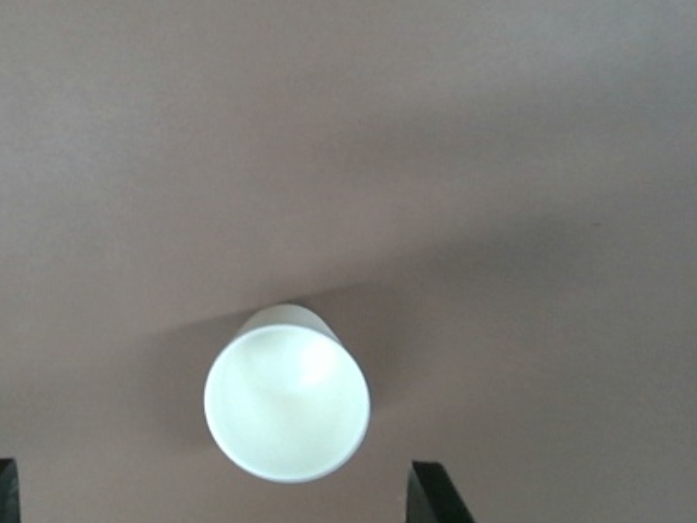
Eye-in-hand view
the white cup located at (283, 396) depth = 39 centimetres
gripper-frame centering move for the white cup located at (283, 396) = Right: 3 centimetres / down: 4 centimetres
